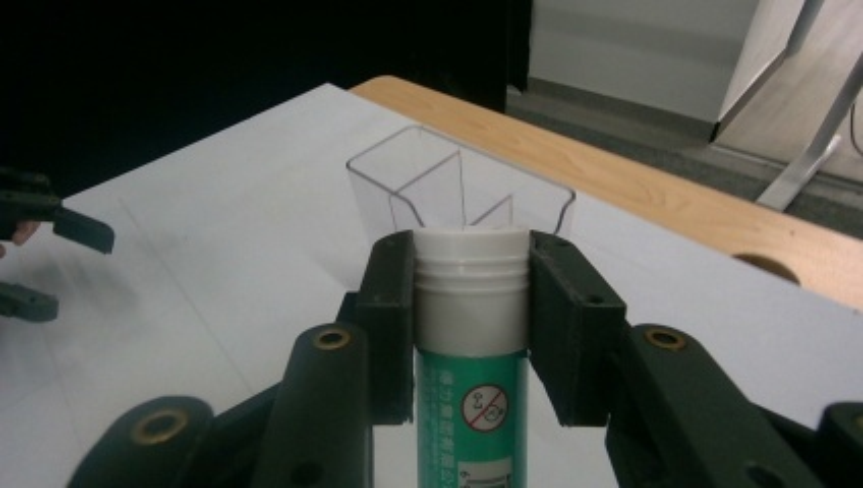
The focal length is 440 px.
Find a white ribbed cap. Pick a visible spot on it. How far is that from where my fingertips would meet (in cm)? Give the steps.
Where the fingertips would meet: pixel (465, 269), depth ~ 11.2 cm
White ribbed cap: pixel (471, 279), depth ~ 8.8 cm
Forward = object depth - fingertip depth = 8.8 - 11.2 = -2.4 cm
Right of the fingertips ~ -0.1 cm
Down from the fingertips ~ 0.1 cm
Straight-line distance = sqrt(forward**2 + right**2 + down**2) = sqrt((-2.4)**2 + (-0.1)**2 + 0.1**2) = 2.4 cm
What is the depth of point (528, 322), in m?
0.09
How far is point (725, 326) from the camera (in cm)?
27.7
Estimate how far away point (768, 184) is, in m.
1.36
